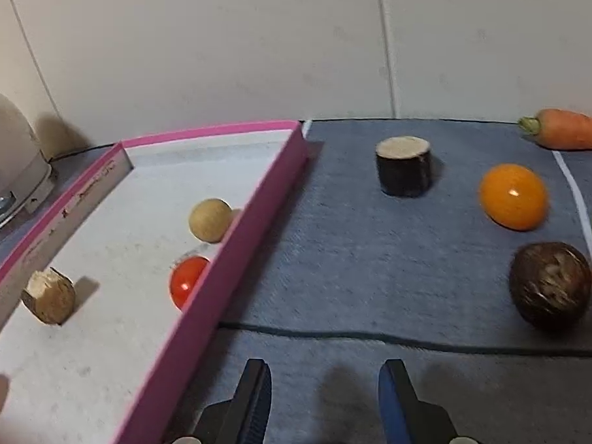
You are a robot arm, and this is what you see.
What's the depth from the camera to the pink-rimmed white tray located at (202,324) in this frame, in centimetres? The pink-rimmed white tray located at (202,324) appears at a camera distance of 17.6 cm.
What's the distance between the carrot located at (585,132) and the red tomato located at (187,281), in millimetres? Measured in 3D, the distance from the carrot located at (585,132) to the red tomato located at (187,281) is 276 mm.
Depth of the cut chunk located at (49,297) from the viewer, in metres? The depth of the cut chunk located at (49,297) is 0.200 m.
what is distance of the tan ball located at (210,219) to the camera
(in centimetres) The tan ball located at (210,219) appears at a camera distance of 22.6 cm.
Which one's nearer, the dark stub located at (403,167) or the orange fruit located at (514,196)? Checking the dark stub located at (403,167) against the orange fruit located at (514,196), the one with less depth is the orange fruit.
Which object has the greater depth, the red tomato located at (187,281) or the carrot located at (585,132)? Of the red tomato located at (187,281) and the carrot located at (585,132), the camera is farther from the carrot.
